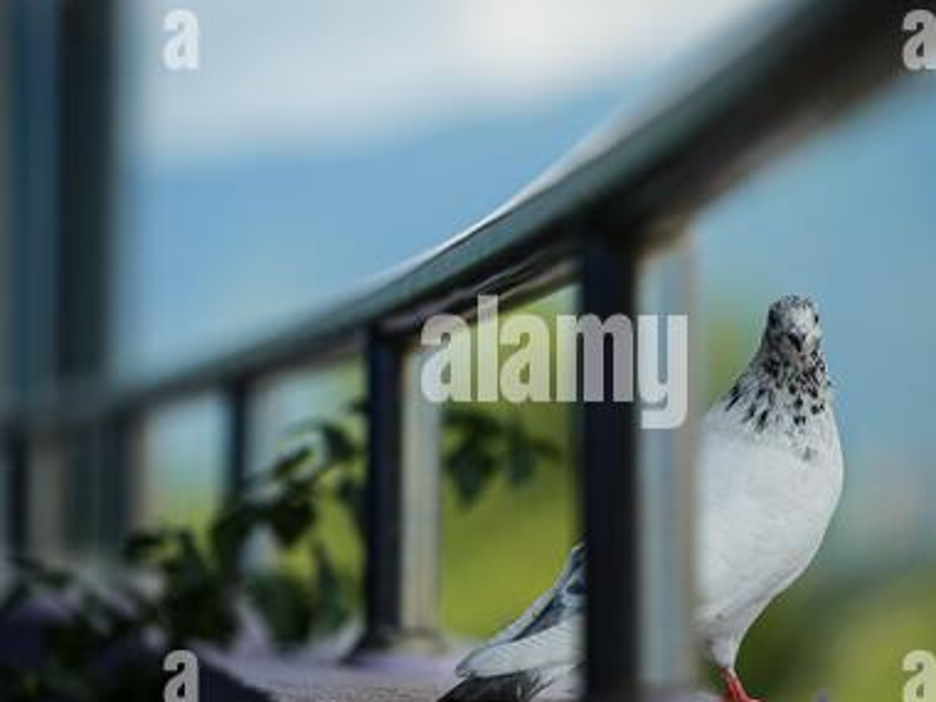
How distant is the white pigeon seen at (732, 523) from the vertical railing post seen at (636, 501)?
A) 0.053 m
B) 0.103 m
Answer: A
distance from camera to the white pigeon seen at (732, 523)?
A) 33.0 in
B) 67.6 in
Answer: B
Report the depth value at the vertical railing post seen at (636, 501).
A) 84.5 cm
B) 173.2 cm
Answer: B
